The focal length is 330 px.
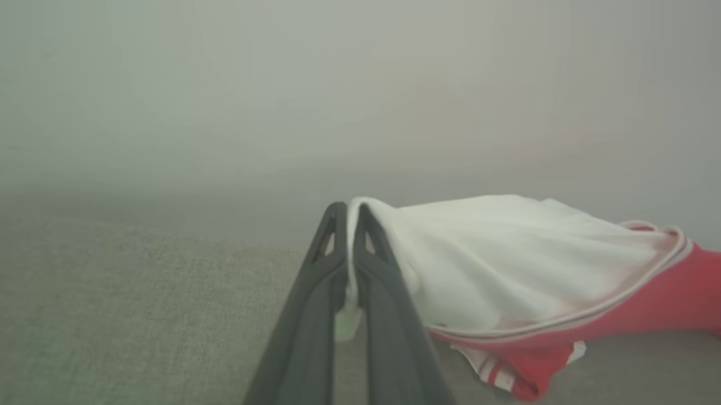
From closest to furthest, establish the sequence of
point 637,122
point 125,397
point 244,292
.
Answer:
point 125,397 < point 244,292 < point 637,122

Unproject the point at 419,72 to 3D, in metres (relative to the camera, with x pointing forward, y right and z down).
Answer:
(0.283, 0.051, -0.114)

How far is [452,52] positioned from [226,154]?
0.795ft

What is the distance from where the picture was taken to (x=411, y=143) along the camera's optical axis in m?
0.327

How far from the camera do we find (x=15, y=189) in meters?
0.358

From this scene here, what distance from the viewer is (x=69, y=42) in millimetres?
279

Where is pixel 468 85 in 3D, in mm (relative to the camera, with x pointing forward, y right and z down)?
(289, 96, -104)

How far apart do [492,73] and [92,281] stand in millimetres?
328

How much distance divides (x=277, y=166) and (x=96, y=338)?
21.7 centimetres

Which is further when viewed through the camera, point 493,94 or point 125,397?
point 493,94

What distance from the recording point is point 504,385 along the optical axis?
20.7 cm

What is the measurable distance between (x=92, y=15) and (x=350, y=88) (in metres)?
0.226

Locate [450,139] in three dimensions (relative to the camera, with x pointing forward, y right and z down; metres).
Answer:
(0.323, 0.088, -0.063)

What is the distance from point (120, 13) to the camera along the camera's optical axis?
0.262m

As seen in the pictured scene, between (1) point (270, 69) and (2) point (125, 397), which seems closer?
(2) point (125, 397)

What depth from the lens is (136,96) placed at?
0.308 m

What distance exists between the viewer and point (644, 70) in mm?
275

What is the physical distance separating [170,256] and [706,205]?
550 mm

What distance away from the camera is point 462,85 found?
29.0 centimetres

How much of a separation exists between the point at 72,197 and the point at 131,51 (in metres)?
0.203

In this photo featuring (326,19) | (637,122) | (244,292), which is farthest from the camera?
(637,122)

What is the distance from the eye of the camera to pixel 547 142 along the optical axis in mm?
322

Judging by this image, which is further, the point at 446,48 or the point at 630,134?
the point at 630,134
